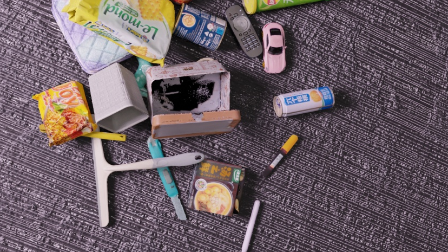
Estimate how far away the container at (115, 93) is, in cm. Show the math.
Edges: (102, 69), (126, 129)
Actual size ≈ 13.7 cm
Size in pixels = √((126 − 102)² + (129 − 69)²) = 65 px
Focal length ≈ 500 px
Depth = focal length × actual size / size in pixels = 500 × 13.7 / 65 = 105.4 cm
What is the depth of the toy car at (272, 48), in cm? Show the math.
Edges: (273, 22), (275, 73)
Actual size ≈ 12.3 cm
Size in pixels = √((275 − 273)² + (73 − 22)²) = 51 px
Depth = focal length × actual size / size in pixels = 500 × 12.3 / 51 = 120.6 cm
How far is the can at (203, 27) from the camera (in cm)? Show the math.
Edges: (177, 17), (223, 36)
Actual size ≈ 11.4 cm
Size in pixels = √((223 − 177)² + (36 − 17)²) = 50 px
Depth = focal length × actual size / size in pixels = 500 × 11.4 / 50 = 114.0 cm
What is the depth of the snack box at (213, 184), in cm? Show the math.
Edges: (190, 182), (242, 192)
Actual size ≈ 11.9 cm
Size in pixels = √((242 − 190)² + (192 − 182)²) = 53 px
Depth = focal length × actual size / size in pixels = 500 × 11.9 / 53 = 112.3 cm
